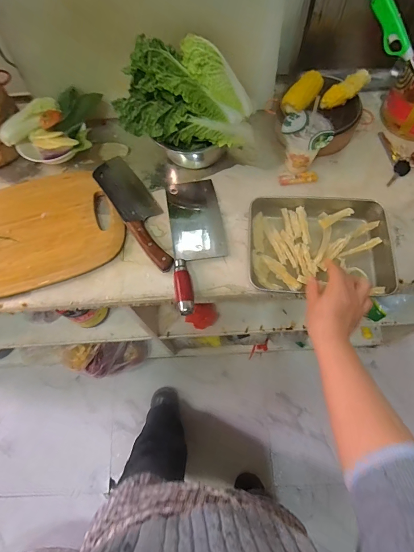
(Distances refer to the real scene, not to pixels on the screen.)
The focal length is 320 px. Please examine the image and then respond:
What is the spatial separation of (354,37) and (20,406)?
1497 millimetres

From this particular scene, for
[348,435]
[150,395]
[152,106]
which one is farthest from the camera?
[150,395]

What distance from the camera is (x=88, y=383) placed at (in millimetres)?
1177

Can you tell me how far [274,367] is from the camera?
1.172m

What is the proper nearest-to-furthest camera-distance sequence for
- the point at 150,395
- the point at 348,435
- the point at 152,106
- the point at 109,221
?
the point at 348,435, the point at 152,106, the point at 109,221, the point at 150,395

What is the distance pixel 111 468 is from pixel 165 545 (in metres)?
0.948

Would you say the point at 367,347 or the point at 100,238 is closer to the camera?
the point at 100,238

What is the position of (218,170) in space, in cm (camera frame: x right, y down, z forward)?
(2.3, -22.0, 67.5)

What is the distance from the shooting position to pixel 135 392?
1.140m

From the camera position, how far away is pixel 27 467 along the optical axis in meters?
1.120

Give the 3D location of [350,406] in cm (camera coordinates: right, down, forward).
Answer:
(16.0, 14.5, 35.9)

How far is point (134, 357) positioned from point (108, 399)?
216mm

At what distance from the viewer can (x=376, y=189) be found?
2.120 ft

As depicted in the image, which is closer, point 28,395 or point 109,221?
point 109,221

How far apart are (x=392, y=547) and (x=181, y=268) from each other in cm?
43.5

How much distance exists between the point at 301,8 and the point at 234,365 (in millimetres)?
1039

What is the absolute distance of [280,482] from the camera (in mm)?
1088

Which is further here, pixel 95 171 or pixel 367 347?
pixel 367 347

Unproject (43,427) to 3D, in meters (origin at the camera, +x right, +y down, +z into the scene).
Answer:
(-0.585, 0.540, 1.156)

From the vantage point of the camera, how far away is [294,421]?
43.94 inches

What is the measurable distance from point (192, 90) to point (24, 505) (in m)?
1.335

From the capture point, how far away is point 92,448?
1.124 metres

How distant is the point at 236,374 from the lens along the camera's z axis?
3.986 feet
